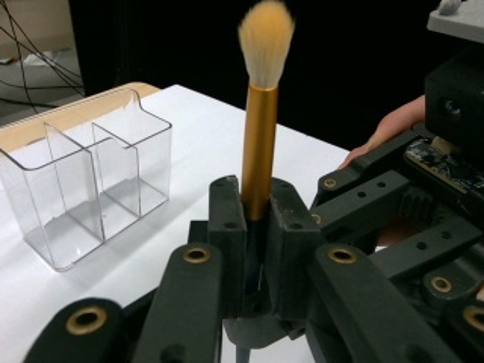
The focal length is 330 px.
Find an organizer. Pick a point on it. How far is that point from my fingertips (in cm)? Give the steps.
Where the fingertips would meet: pixel (251, 199), depth ≈ 11.2 cm
Organizer: pixel (82, 156), depth ≈ 22.2 cm
Ahead = object depth - fingertip depth = 22.2 - 11.2 = 11.0 cm
Right of the fingertips ≈ -10.4 cm
Down from the fingertips ≈ -2.3 cm
Total distance = √(ahead² + right² + down²) = √(11.0² + (-10.4)² + (-2.3)²) = 15.3 cm
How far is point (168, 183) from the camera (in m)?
0.32
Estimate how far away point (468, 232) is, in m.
0.11
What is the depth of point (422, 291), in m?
0.10
